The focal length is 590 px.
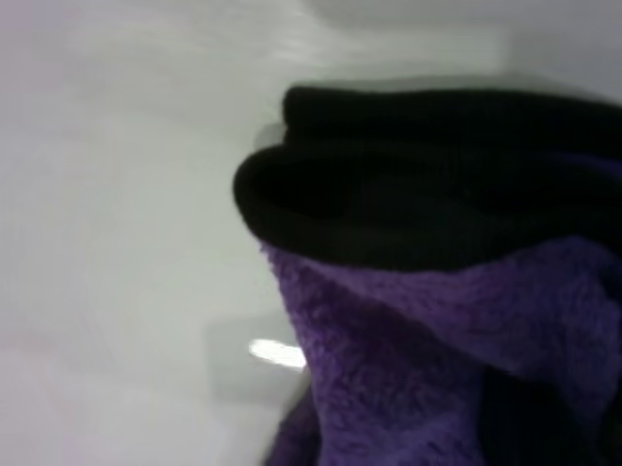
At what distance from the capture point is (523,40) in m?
0.104

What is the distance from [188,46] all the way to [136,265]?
4.7cm

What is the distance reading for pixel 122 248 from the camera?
0.405 feet

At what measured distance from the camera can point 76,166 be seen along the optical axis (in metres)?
0.117

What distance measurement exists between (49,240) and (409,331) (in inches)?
2.98

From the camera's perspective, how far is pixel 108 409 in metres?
0.141

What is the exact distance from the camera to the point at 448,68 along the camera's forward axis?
106 millimetres

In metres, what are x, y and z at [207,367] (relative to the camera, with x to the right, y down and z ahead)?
(-0.022, 0.030, 0.135)

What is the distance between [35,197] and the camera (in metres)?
0.120

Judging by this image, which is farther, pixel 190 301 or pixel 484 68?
pixel 190 301

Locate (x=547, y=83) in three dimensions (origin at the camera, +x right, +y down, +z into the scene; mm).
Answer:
(43, -28, 107)

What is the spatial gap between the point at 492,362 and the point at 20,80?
0.104 meters

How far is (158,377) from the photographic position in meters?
0.136

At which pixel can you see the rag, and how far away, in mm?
(418,369), 114 mm

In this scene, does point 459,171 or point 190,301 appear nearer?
point 459,171

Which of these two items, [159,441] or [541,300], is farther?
[159,441]

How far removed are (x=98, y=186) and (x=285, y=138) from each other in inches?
1.53

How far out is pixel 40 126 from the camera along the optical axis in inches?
4.48
